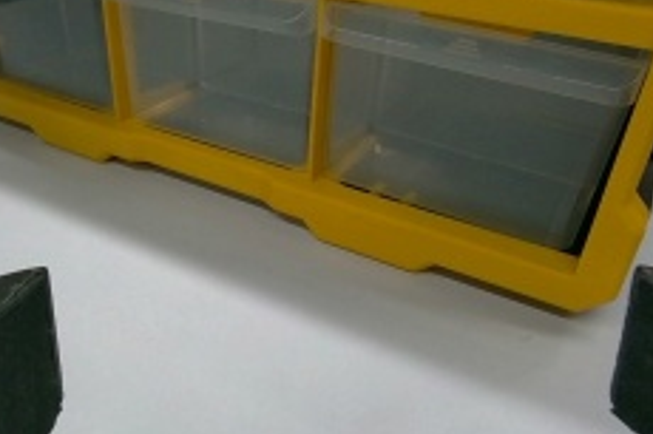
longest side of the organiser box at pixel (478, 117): 0.111 metres
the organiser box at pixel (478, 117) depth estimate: 0.241 metres
